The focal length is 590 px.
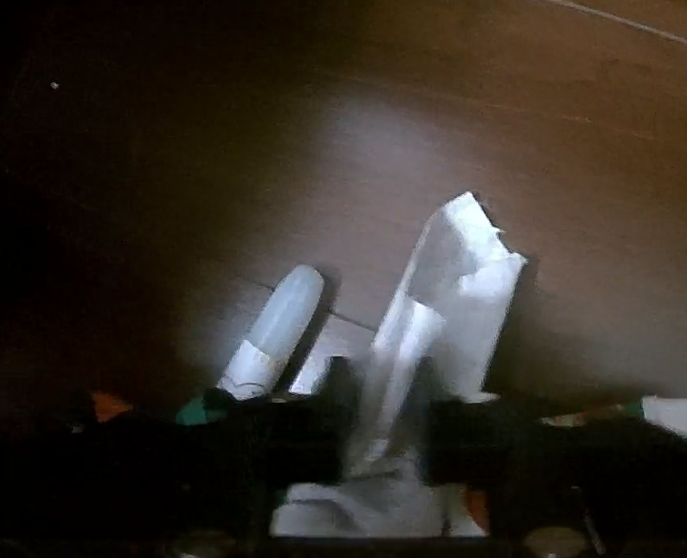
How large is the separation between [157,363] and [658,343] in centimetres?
20.3

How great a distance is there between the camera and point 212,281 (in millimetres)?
246

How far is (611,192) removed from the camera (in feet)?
0.680

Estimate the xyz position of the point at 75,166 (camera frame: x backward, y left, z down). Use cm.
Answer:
(-27.3, 13.5, -5.4)

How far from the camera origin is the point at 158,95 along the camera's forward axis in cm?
26.2

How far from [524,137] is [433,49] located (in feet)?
0.175

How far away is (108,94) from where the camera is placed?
271 mm

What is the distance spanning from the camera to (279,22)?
249mm

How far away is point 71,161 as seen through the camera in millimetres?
274

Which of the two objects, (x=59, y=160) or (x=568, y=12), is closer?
(x=568, y=12)

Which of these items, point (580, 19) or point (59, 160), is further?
point (59, 160)

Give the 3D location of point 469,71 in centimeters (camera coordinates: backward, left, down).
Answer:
(-22.6, -5.1, -8.3)

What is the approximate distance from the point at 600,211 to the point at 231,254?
5.85 inches

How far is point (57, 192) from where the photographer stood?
0.904 ft

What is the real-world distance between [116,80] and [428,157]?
162 mm

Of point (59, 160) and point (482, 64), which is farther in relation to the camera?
point (59, 160)

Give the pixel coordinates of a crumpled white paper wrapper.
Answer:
(443, 296)

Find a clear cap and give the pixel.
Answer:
(282, 318)

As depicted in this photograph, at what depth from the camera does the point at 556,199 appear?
0.697ft
